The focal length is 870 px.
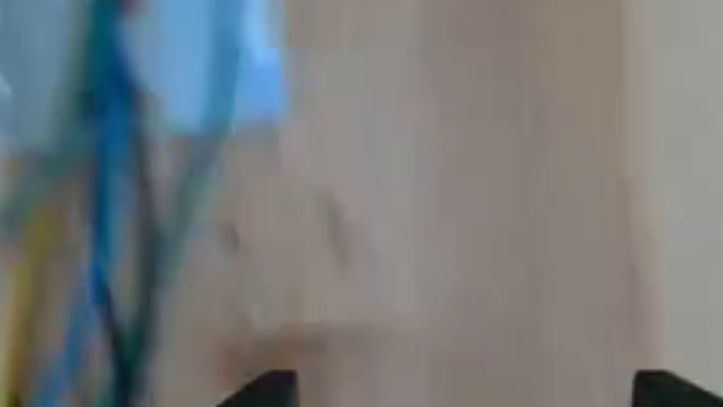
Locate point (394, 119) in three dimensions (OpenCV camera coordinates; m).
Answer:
(0.007, -0.018, 0.185)

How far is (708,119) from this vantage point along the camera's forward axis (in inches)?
7.52

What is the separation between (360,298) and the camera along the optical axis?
0.588 ft

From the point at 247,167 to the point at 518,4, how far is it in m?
0.069

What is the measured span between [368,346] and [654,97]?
84mm

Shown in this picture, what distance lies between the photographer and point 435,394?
0.177 m

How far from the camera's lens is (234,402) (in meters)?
0.091

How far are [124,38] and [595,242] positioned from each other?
0.352ft

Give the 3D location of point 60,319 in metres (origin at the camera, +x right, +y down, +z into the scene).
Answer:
(-0.059, 0.023, 0.173)

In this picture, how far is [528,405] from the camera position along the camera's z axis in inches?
7.04

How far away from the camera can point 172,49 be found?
0.182m

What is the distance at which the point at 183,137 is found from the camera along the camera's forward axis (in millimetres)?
180

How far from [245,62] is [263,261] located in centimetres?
4.1

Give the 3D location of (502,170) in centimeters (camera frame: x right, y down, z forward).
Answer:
(3.0, -0.7, 18.6)

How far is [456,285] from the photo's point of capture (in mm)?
182

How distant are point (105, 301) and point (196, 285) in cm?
1.8

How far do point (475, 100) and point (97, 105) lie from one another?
0.078 m

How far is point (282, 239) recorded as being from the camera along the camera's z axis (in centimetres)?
18.0
